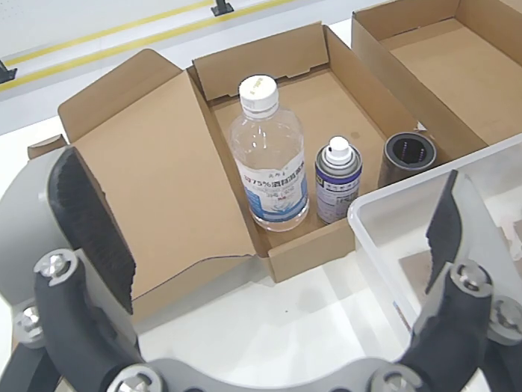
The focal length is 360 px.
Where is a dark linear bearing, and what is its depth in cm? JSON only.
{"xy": [406, 159], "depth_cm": 38.0}
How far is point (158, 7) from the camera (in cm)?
232.3
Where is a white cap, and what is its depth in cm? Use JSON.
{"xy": [259, 95], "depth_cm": 27.4}
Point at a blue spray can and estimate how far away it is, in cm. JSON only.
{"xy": [339, 182], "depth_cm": 33.5}
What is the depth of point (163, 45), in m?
2.180
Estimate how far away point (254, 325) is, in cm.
34.2
